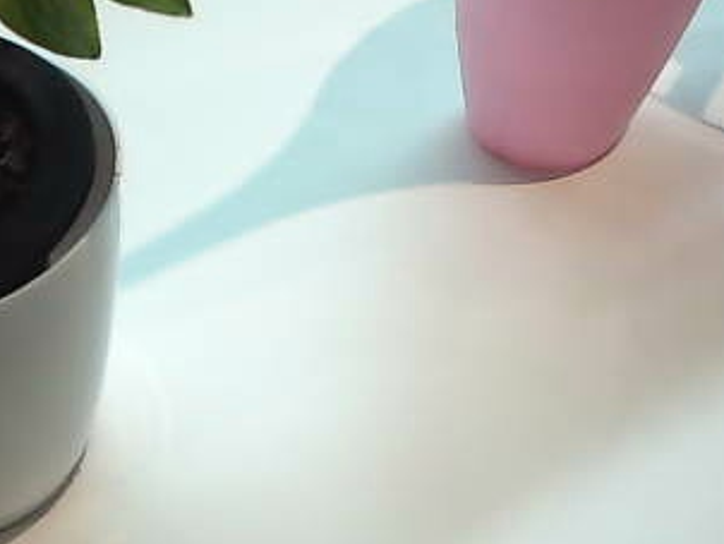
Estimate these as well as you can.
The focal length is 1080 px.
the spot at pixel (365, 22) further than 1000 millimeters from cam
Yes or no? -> No
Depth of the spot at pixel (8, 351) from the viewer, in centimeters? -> 27.8 centimeters
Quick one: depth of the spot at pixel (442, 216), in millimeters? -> 489 millimeters
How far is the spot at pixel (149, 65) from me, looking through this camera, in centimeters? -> 55.1 centimeters
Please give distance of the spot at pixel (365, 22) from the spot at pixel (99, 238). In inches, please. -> 13.4 inches
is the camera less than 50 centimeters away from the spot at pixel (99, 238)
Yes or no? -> Yes
